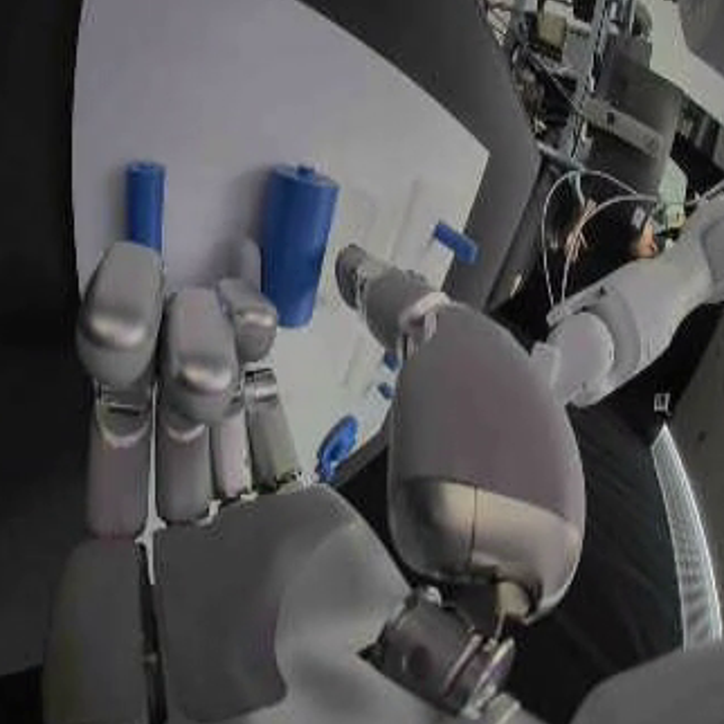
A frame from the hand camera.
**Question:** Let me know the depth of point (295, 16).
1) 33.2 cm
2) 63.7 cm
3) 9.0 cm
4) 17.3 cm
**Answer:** 3)

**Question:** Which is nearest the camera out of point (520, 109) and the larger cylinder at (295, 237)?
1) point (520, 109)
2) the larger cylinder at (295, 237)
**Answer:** 2)

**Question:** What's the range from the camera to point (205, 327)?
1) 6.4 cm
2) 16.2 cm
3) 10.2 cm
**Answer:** 1)

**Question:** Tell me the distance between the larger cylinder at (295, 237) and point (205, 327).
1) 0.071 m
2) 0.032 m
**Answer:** 1)

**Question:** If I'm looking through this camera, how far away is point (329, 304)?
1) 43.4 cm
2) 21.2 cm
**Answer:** 2)

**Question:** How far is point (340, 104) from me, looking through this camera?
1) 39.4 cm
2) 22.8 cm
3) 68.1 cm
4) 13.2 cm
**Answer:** 4)

